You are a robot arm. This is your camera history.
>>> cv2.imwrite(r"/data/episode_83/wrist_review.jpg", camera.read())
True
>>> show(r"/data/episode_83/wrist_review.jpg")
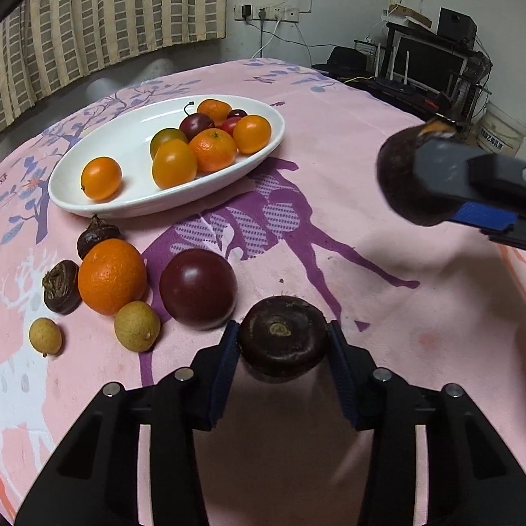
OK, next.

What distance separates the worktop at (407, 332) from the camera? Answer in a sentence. The camera is separated from the worktop at (407, 332) by 0.126m.
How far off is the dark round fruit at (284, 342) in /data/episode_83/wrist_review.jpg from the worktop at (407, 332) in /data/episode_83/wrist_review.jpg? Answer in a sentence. The distance separating the worktop at (407, 332) in /data/episode_83/wrist_review.jpg and the dark round fruit at (284, 342) in /data/episode_83/wrist_review.jpg is roughly 0.076m.
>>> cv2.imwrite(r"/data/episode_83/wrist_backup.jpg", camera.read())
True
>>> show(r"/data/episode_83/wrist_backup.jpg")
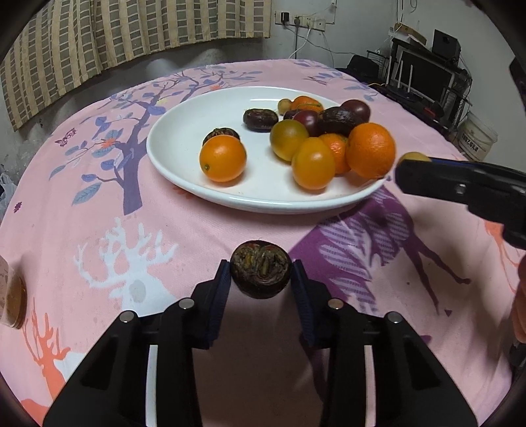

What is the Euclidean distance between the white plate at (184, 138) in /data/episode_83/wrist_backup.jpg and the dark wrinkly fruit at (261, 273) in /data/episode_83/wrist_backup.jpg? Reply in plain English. Straight-line distance, the white plate at (184, 138) in /data/episode_83/wrist_backup.jpg to the dark wrinkly fruit at (261, 273) in /data/episode_83/wrist_backup.jpg: 0.178m.
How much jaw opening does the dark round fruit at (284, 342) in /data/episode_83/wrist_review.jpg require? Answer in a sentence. Edge to edge, the dark round fruit at (284, 342) in /data/episode_83/wrist_review.jpg spans 0.039m.
